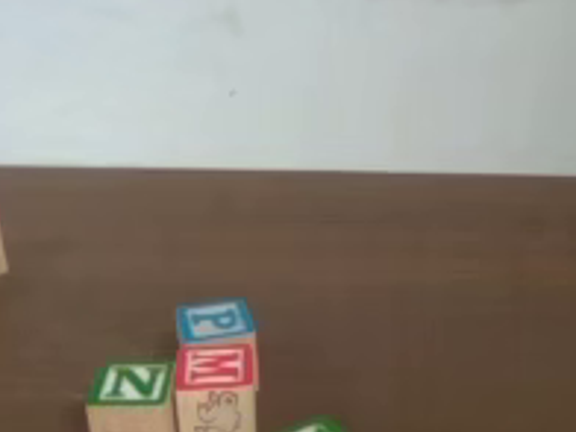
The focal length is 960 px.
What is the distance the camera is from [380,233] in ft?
1.824

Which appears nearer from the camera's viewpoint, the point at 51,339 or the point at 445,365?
the point at 445,365

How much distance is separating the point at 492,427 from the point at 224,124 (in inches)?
12.14

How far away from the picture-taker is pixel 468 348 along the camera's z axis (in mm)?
442

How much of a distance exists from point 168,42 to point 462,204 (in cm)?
20.7

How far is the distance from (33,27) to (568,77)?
0.334 meters

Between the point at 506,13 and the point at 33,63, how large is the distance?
296 mm

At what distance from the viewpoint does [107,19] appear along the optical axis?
604 millimetres

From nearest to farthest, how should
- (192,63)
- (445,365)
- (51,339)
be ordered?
(445,365) → (51,339) → (192,63)

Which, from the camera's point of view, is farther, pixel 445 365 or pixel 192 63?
pixel 192 63

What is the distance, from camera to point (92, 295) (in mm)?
499

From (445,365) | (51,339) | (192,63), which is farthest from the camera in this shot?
(192,63)

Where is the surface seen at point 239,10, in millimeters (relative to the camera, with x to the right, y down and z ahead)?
(-28, -124, 596)

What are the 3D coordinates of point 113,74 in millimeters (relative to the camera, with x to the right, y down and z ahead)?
(-108, -88, 621)

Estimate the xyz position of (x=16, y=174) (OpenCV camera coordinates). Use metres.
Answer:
(-0.175, -0.026, 0.645)

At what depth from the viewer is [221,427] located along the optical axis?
377 mm

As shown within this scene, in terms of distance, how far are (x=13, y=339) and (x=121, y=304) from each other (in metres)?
0.055

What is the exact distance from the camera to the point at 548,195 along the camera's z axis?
60.0 centimetres

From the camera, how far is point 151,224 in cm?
57.1

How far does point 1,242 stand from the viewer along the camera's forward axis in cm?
55.4

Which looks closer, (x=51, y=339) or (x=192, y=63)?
(x=51, y=339)

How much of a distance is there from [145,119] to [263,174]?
8.3 centimetres

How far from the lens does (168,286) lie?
50.4cm
